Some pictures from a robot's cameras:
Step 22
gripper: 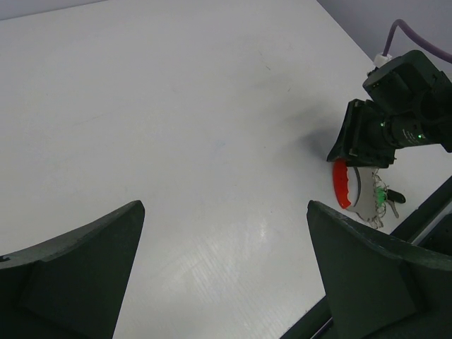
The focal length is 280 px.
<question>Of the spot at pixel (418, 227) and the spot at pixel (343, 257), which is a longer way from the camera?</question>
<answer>spot at pixel (418, 227)</answer>
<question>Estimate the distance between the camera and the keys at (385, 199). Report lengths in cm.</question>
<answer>53.1</answer>
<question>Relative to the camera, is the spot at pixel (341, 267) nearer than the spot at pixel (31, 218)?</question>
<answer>Yes.</answer>
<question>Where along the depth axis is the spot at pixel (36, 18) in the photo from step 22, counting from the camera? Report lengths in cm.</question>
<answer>51.6</answer>
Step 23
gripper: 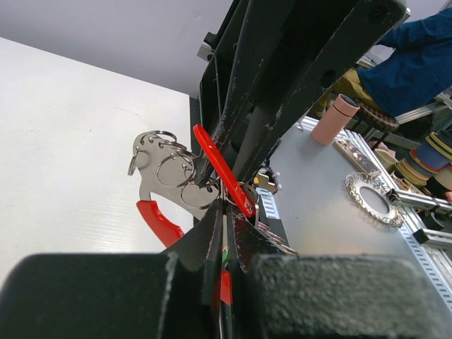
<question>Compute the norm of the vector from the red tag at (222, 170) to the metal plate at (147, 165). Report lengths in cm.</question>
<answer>5.4</answer>
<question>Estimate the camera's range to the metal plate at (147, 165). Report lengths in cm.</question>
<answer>16.4</answer>
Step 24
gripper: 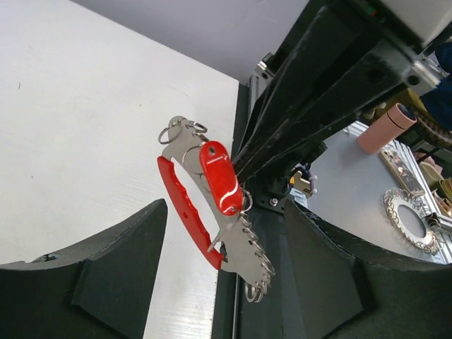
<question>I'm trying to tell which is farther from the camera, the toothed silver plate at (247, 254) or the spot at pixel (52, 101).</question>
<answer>spot at pixel (52, 101)</answer>
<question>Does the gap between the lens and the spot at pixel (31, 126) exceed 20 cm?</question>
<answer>Yes.</answer>
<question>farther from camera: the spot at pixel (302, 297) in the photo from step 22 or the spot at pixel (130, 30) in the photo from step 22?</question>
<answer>spot at pixel (130, 30) in the photo from step 22</answer>
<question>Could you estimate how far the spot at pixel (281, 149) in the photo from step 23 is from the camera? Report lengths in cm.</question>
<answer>67.3</answer>
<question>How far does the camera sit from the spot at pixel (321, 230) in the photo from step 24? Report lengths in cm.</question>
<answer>9.9</answer>
